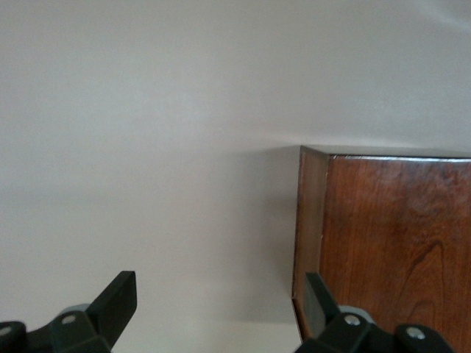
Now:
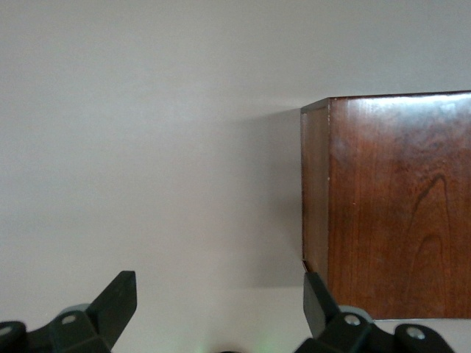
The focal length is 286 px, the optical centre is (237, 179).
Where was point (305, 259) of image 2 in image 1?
[294, 298]
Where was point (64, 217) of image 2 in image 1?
[51, 236]
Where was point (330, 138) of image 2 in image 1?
[326, 196]
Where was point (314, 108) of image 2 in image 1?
[313, 154]
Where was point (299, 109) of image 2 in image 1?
[298, 146]
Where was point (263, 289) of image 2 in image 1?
[249, 322]
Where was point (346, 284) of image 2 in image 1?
hidden
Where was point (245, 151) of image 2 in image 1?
[240, 184]
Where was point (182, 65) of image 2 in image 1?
[181, 92]
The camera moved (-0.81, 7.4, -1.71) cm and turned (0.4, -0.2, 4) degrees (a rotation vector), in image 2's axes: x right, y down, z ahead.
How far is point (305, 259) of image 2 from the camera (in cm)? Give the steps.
Same point in image 1: (294, 298)
Lens distortion: small
Without the rotation = (294, 298) rotated by (-0.4, 0.2, -4) degrees = (303, 296)
Disparity in y = 296 - 259 = 37 px
Pixels from centre = 296 - 179 = 117 px
Depth = (focal length × move down - pixels from centre × move ahead) / disparity = (286 × 7.4 - 117 × (-1.71)) / 37 = (2116.4 - (-200.07)) / 37 = 2316.47 / 37 = 62.6 cm
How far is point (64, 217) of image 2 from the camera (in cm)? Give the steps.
Same point in image 1: (51, 236)
Lens distortion: small
Without the rotation = (51, 236) rotated by (-0.4, 0.2, -4) degrees = (57, 251)
Disparity in y = 251 - 217 = 34 px
Pixels from centre = 251 - 179 = 72 px
Depth = (focal length × move down - pixels from centre × move ahead) / disparity = (286 × 7.4 - 72 × (-1.71)) / 34 = (2116.4 - (-123.12)) / 34 = 2239.52 / 34 = 65.9 cm
